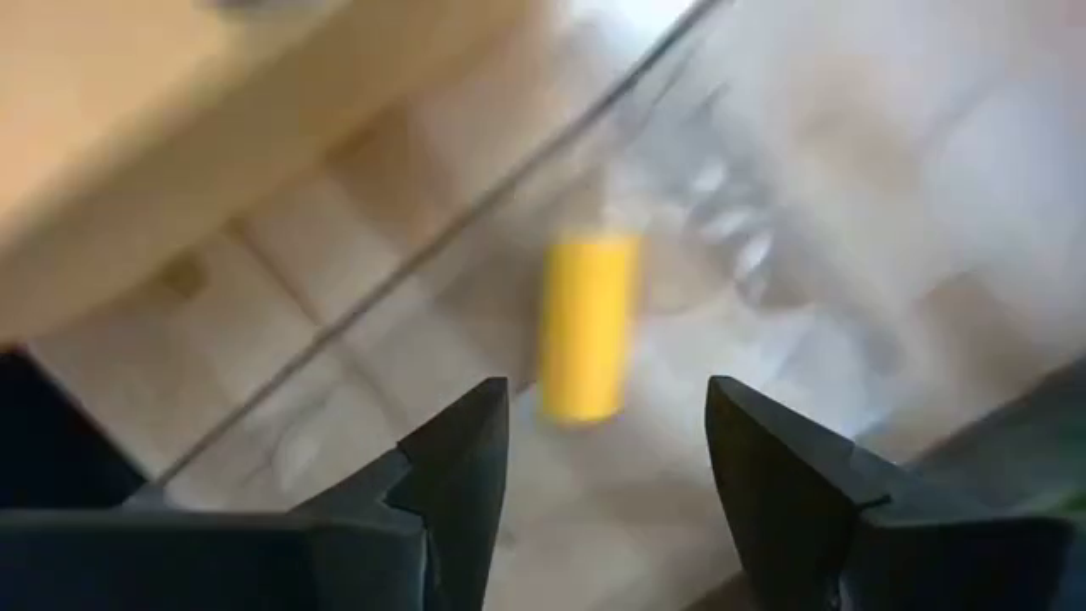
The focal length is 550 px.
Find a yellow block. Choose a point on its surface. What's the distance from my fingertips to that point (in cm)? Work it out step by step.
Where the fingertips would meet: pixel (603, 402), depth ≈ 10.9 cm
Yellow block: pixel (587, 326), depth ≈ 20.5 cm
Ahead = object depth - fingertip depth = 20.5 - 10.9 = 9.6 cm
Right of the fingertips ≈ 0.4 cm
Down from the fingertips ≈ -1.2 cm
Total distance = √(ahead² + right² + down²) = √(9.6² + 0.4² + (-1.2)²) = 9.7 cm
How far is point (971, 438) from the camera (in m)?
0.229
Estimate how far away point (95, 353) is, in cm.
22.0
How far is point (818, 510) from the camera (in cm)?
6.6
